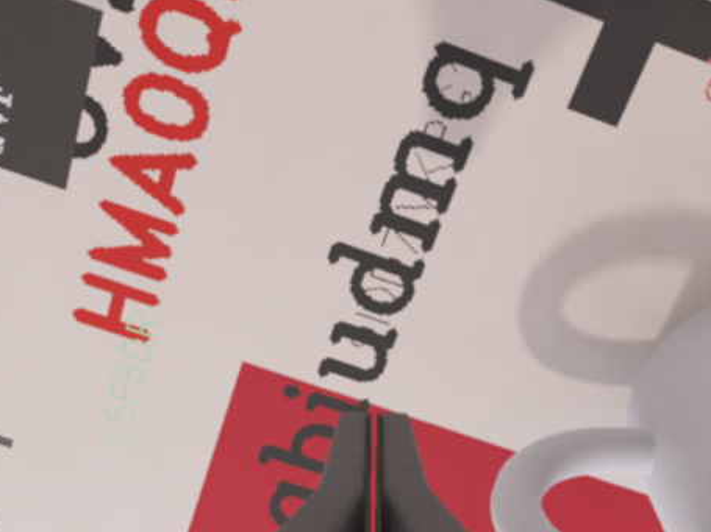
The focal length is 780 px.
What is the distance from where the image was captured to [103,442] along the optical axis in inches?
7.90

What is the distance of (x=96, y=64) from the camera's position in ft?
0.558

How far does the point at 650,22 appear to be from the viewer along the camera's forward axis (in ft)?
0.518

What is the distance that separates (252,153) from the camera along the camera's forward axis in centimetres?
17.4

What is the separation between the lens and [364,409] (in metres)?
0.192

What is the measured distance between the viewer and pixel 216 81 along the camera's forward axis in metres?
0.169

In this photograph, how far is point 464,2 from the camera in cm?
16.0

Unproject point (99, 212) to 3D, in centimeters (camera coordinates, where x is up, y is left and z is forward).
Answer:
(1.2, 5.8, 18.1)

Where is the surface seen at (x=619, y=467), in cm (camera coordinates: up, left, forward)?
(-4.4, -5.8, 16.6)

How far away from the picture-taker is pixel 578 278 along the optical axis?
0.177 metres

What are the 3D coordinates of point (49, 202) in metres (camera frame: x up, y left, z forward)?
(0.014, 0.069, 0.181)

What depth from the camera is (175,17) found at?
0.166 meters
